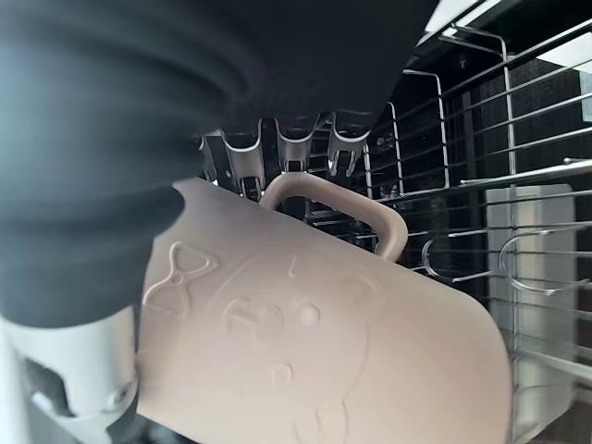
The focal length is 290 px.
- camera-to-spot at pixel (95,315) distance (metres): 0.073
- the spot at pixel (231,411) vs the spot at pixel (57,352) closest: spot at pixel (57,352)
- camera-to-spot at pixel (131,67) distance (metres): 0.044
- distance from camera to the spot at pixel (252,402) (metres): 0.103
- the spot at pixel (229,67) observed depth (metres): 0.046
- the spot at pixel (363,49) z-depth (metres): 0.065
